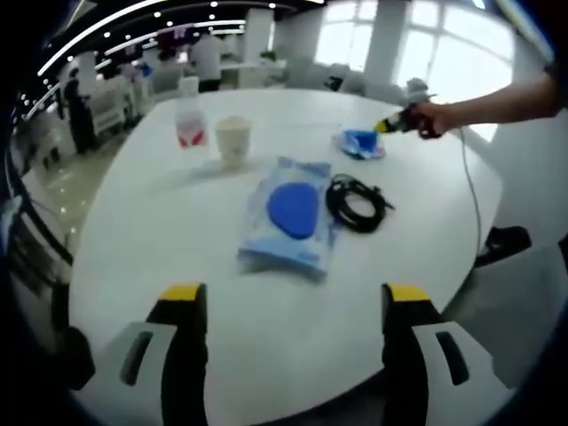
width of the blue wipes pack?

5.2 inches

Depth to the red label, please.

9.3 inches

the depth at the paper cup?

11.7 inches

